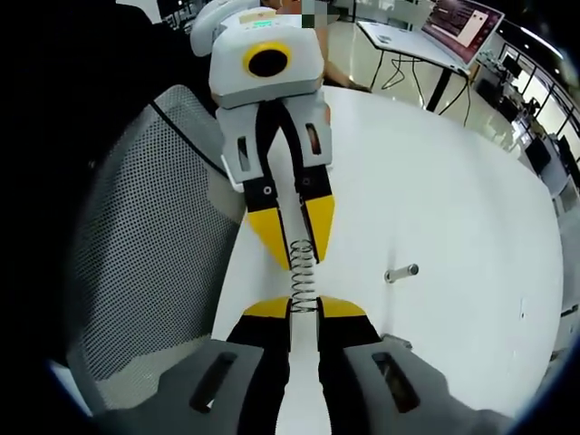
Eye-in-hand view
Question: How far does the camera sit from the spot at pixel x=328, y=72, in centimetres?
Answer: 68.2 cm

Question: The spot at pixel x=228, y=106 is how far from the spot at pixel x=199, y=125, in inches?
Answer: 4.0 in

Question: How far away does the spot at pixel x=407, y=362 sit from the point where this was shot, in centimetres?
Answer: 4.2 cm

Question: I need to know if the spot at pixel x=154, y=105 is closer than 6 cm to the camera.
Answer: No

